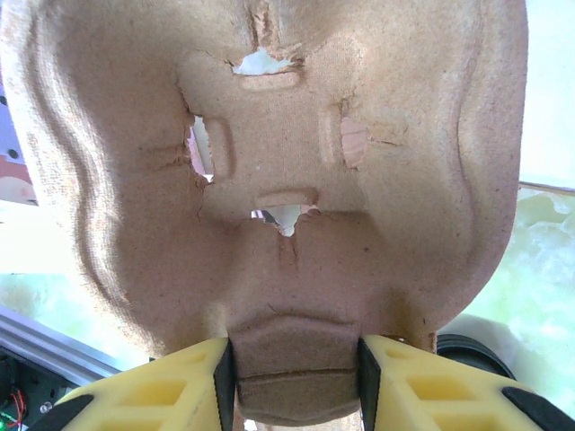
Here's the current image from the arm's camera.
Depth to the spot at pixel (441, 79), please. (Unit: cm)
7.5 cm.

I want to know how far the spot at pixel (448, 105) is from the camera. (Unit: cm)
7.5 cm.

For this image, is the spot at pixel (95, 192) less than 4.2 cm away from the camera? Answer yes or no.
No.

